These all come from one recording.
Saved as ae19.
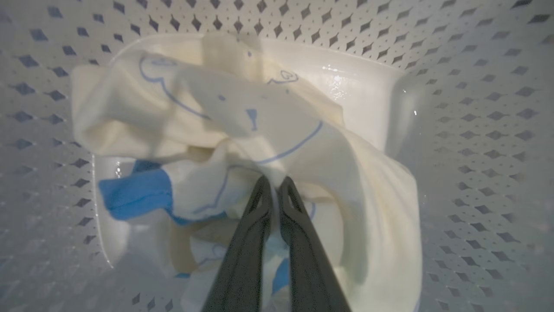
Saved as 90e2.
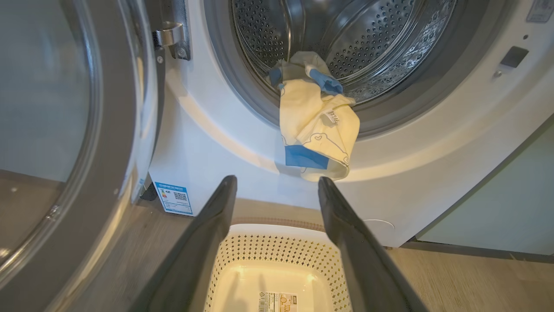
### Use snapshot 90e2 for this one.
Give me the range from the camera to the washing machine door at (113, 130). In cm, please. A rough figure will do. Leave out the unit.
16

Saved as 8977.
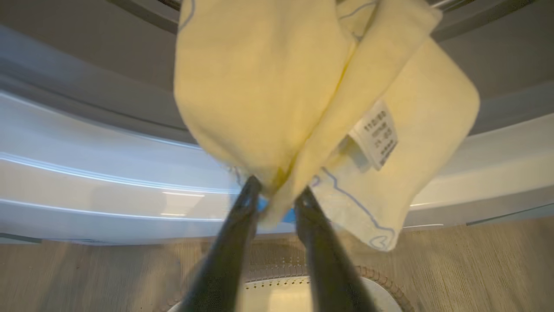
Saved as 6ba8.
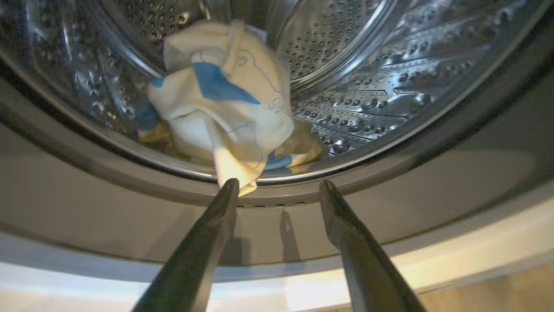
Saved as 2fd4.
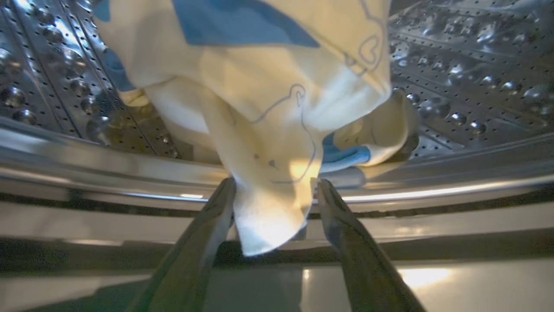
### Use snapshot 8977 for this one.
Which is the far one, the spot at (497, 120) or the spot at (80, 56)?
spot at (497, 120)

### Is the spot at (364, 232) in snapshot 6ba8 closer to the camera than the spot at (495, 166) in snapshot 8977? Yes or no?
Yes

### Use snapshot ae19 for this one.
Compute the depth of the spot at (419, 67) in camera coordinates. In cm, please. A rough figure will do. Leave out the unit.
13

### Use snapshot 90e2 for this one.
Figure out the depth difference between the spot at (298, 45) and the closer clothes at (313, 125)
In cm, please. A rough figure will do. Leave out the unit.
26

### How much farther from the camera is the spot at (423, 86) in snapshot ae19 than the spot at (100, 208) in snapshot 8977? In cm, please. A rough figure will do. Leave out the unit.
2

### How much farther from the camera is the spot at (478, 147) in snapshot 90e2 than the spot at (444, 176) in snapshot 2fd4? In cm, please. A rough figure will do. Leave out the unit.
18

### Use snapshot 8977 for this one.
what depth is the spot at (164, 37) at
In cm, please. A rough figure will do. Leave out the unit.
10

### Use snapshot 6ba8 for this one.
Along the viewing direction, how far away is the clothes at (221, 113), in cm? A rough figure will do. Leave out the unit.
19

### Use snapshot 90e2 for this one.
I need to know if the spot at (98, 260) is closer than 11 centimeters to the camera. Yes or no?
No

